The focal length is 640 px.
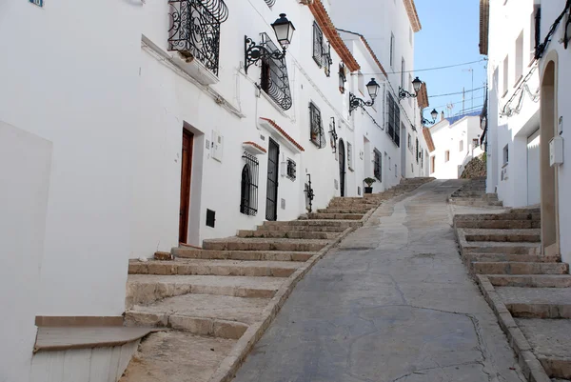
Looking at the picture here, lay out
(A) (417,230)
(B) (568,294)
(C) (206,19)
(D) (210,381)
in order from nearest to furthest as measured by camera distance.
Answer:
(D) (210,381) → (B) (568,294) → (C) (206,19) → (A) (417,230)

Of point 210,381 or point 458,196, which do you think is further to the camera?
point 458,196

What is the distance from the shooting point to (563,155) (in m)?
7.87

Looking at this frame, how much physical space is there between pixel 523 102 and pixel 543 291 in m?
7.25

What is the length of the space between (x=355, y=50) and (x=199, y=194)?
13708 mm

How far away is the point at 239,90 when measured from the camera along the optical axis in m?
12.2

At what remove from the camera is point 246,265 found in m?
8.79

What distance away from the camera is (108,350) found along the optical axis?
4980mm

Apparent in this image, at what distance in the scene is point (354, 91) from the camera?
22.6 metres

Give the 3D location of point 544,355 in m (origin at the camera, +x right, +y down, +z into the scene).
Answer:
(1.97, 1.25, 4.86)

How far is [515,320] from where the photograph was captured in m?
6.11

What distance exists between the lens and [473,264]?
7934 millimetres

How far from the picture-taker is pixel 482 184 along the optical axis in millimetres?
24203

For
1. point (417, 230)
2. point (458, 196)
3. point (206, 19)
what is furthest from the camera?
point (458, 196)

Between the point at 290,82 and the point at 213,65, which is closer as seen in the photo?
the point at 213,65

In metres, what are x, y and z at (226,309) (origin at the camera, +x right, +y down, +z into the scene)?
(-0.61, 1.23, 6.65)

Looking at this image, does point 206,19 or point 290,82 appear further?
point 290,82

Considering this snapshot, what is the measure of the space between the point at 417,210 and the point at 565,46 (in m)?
8.76

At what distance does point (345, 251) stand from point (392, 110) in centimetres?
1922

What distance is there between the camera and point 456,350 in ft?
17.5

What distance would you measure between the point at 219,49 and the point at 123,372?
7.07m

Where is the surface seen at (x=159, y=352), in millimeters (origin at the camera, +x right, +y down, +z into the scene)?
(-1101, 1412, 5570)

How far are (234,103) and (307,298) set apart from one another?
569 centimetres
